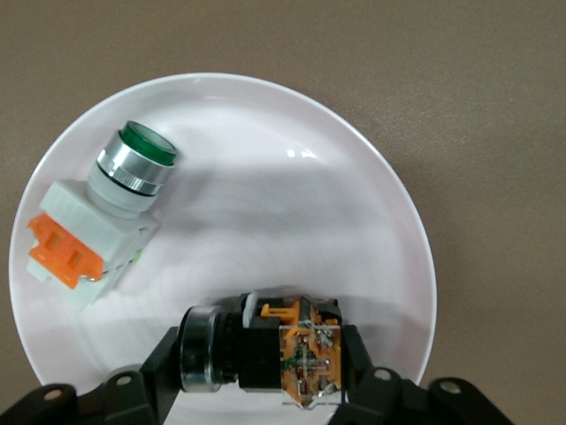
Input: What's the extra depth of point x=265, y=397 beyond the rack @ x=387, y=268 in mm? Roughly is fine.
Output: not in frame
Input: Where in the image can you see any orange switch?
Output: x=265, y=344
